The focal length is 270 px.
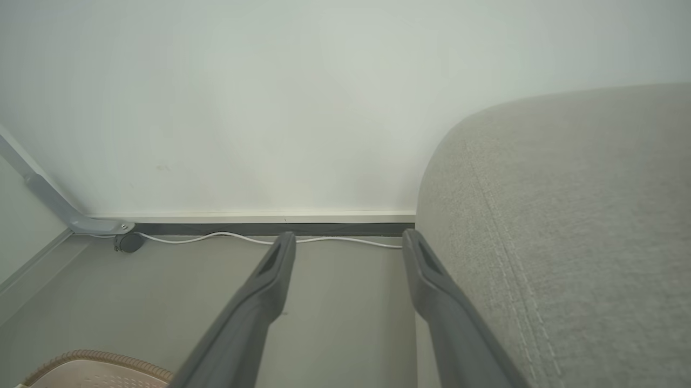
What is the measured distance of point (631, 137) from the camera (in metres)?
0.15

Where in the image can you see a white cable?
(228,234)

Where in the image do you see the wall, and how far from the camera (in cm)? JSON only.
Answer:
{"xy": [270, 108], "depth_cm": 45.3}

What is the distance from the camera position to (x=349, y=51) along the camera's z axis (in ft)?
1.23

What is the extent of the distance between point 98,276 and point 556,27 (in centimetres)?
102.4

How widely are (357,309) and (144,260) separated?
0.56 m

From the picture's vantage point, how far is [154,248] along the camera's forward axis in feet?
2.27

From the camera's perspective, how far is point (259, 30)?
14.67 inches

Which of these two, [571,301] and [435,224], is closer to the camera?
[571,301]

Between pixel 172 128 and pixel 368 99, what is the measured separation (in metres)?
0.38

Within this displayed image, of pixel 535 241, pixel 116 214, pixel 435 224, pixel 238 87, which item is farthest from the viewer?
pixel 116 214

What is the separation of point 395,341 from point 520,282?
0.35m

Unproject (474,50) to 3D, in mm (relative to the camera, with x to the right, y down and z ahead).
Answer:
(177, -190, 349)

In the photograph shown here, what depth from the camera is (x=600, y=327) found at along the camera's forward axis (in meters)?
0.09

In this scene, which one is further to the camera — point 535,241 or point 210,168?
point 210,168

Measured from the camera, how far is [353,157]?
0.50 meters

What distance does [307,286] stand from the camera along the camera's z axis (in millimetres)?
514

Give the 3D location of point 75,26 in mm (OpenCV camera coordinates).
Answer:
(-427, -268, 400)

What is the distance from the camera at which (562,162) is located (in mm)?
154
